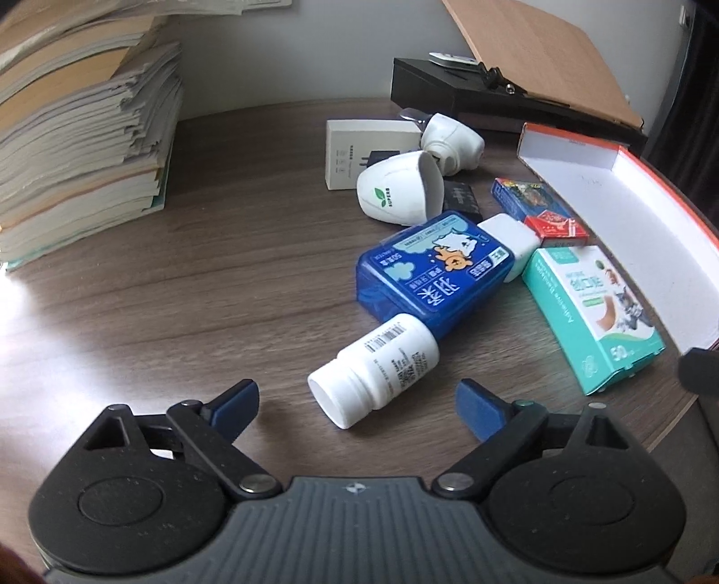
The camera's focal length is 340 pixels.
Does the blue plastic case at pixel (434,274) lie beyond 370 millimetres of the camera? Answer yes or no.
No
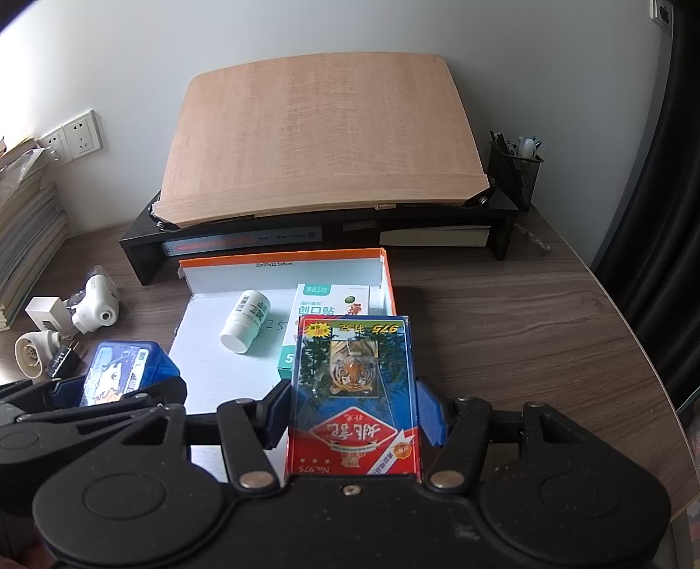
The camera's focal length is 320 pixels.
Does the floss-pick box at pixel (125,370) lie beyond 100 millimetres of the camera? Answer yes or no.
Yes
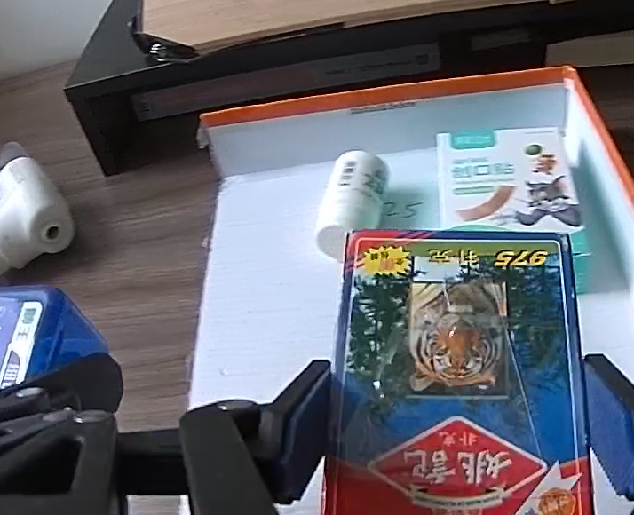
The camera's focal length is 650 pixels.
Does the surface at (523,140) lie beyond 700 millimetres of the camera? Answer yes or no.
No
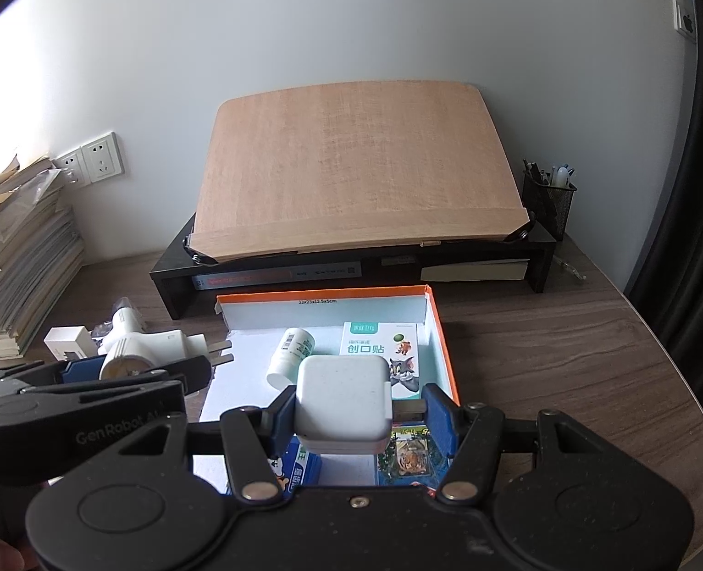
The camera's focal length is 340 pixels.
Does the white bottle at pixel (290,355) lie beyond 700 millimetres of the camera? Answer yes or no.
No
